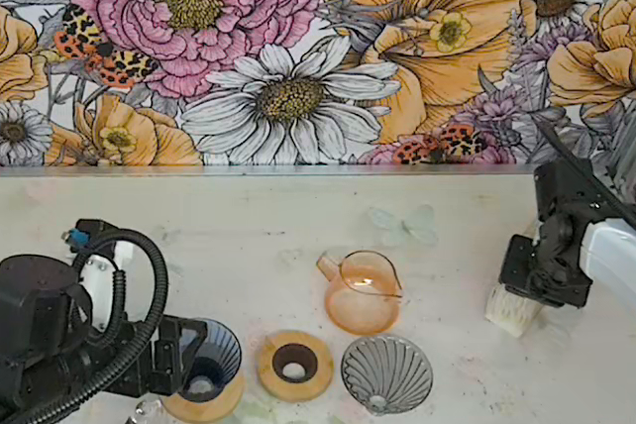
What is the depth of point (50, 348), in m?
0.545
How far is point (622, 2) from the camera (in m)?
1.050
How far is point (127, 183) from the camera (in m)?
1.241
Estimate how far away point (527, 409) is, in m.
0.967
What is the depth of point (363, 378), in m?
0.947
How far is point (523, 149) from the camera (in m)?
1.262
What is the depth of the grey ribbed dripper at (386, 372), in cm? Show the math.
Opposite edges: (357, 402), (416, 343)
Real span: about 10.7 cm
Span in the image = sqrt((416 - 357)^2 + (402 - 343)^2) = 83 px
Focal length: about 750 px
Distance = focal length * real span / span in the image = 750 * 10.7 / 83 = 96.7 cm
